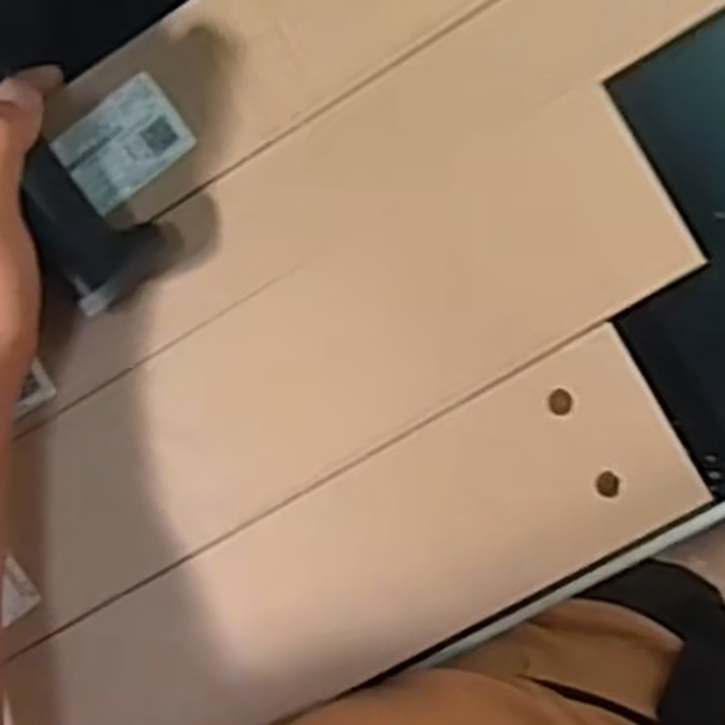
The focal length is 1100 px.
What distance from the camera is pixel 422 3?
47.5 cm

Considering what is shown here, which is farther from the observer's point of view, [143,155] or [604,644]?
[604,644]

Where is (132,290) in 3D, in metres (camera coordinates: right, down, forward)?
(-0.101, -0.031, 0.477)

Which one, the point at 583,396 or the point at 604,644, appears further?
the point at 604,644

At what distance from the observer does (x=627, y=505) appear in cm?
47.6

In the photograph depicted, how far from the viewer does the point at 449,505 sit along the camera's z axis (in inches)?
18.86

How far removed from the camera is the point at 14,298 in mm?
421

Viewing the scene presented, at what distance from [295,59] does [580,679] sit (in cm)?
30.9

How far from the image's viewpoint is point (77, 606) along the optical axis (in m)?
0.485

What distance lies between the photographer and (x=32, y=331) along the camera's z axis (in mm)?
438

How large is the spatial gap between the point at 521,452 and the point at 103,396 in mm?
184

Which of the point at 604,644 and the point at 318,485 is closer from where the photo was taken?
the point at 318,485

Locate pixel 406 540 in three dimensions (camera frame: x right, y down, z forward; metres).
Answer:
(0.019, 0.078, 0.479)

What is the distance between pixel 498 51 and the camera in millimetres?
475

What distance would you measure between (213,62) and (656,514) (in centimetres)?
26.9

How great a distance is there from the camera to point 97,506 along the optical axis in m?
0.483

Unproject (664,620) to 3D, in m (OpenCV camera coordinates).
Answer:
(0.156, 0.136, 0.590)

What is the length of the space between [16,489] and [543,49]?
0.965 ft

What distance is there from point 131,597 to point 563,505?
19.4 centimetres

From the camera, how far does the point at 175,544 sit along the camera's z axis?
1.580ft

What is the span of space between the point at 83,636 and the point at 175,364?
0.133 meters
